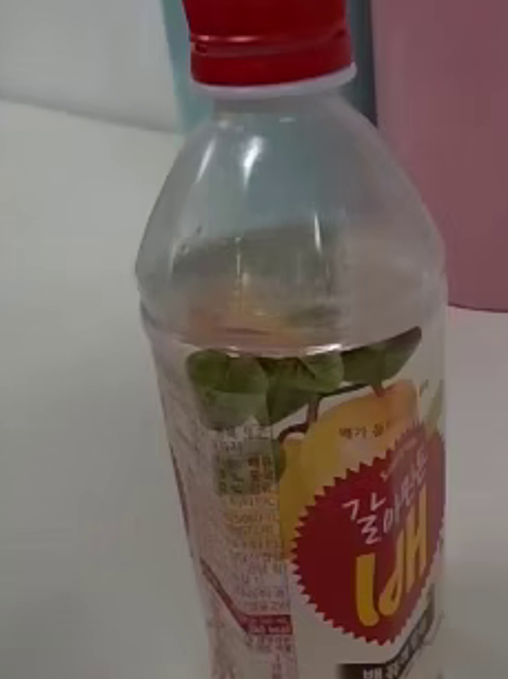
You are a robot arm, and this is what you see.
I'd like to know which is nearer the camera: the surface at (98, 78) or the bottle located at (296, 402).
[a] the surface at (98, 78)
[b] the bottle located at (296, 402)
[b] the bottle located at (296, 402)
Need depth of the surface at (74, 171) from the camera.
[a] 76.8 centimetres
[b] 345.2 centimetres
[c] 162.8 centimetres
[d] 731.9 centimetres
[a] 76.8 centimetres
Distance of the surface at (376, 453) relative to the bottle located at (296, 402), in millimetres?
22 millimetres
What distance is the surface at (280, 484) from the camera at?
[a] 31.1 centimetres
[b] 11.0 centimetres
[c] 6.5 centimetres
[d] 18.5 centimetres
[d] 18.5 centimetres
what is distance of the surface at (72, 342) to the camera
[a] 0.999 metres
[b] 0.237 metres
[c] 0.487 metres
[c] 0.487 metres
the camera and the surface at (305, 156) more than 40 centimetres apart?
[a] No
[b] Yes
[a] No
